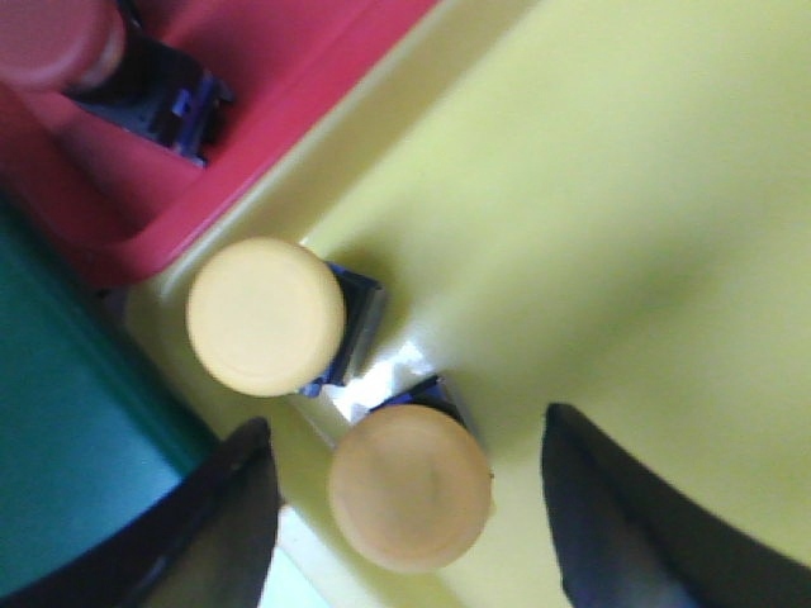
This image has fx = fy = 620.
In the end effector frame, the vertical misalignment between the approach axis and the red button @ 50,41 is 3 inches up.
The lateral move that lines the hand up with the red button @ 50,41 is 3 inches to the left.
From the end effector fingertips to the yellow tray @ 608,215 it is 5 inches.
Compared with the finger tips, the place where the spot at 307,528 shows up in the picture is lower.
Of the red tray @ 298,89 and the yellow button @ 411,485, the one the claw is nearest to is the yellow button.
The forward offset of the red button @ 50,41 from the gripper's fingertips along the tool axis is 3 inches.
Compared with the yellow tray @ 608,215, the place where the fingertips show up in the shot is lower.
